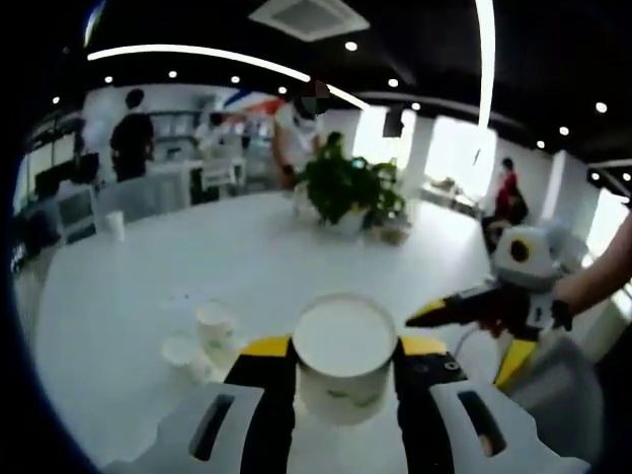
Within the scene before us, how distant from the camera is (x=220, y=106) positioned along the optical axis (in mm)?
3742

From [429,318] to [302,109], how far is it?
1418 millimetres

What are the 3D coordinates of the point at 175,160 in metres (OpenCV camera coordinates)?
(-2.890, -1.549, 3.508)

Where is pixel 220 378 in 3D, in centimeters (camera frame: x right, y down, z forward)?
(-14.3, 19.6, 23.7)

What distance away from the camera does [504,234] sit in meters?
0.166

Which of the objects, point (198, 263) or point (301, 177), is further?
point (301, 177)

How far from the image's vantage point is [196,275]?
1.465 feet

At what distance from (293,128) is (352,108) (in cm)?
458.5

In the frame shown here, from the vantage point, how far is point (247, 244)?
621 millimetres

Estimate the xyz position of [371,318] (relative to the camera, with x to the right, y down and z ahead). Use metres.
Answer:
(0.029, 0.044, 0.107)

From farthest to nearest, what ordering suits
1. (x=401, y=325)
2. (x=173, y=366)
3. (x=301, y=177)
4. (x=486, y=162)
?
1. (x=486, y=162)
2. (x=301, y=177)
3. (x=401, y=325)
4. (x=173, y=366)

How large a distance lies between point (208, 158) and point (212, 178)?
0.324 meters

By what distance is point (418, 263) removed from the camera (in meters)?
0.629

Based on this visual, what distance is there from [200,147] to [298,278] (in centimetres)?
342.0

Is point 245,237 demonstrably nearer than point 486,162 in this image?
Yes

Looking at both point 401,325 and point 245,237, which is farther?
point 245,237

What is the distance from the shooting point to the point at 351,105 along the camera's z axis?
4873mm

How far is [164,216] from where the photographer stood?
753 millimetres

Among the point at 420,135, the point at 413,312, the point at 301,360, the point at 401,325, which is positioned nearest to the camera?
the point at 301,360

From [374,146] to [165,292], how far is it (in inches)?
205.74

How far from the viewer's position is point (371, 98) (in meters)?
4.445

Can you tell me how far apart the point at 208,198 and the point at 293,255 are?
2.364 meters

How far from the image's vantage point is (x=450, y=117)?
11.918ft
